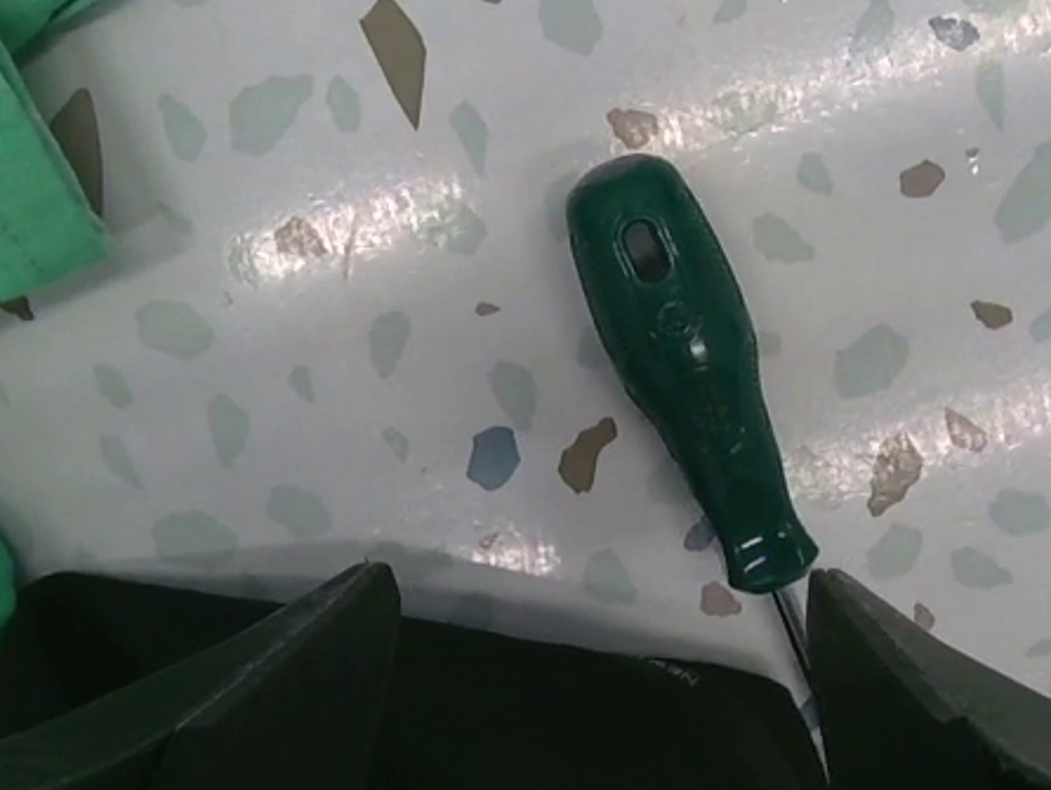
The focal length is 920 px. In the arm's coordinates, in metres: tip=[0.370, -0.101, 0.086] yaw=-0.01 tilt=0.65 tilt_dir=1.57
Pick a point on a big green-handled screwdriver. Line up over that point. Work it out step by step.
Big green-handled screwdriver: pixel (653, 272)
Where the gripper would land: (614, 477)
Gap right in the image ≈ 0.009 m
Gap up in the image ≈ 0.048 m
Image right, in the arm's axes = (cos(yaw), sin(yaw)) = (cos(-0.01), sin(-0.01)) = (1.000, -0.010)
Image up, in the arm's axes = (-sin(yaw), cos(yaw)) = (0.010, 1.000)
Move = gap right * image right + gap up * image up = 0.009 * (1.000, -0.010) + 0.048 * (0.010, 1.000) = (0.009, 0.048) m
Goal = tip + move = (0.370, -0.101) + (0.009, 0.048) = (0.379, -0.053) m
Distance to move = sqrt(0.009^2 + 0.048^2) = 0.049 m
Lined up already (within 0.02 m)? 0.049 >= 0.02, so no
